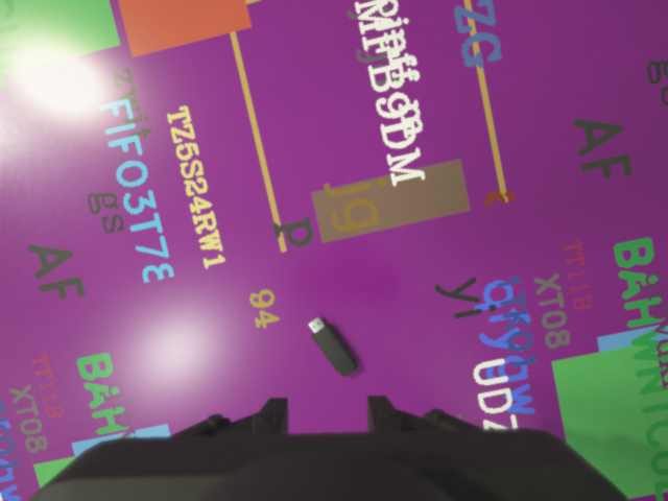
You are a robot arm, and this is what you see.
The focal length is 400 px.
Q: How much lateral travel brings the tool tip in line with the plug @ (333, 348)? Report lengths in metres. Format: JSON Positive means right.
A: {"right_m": 0.003}
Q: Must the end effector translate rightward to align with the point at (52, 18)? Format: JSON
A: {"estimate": false}
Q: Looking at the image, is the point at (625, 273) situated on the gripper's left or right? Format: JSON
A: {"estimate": "right"}
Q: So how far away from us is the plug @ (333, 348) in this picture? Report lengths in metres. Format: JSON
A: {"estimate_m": 0.243}
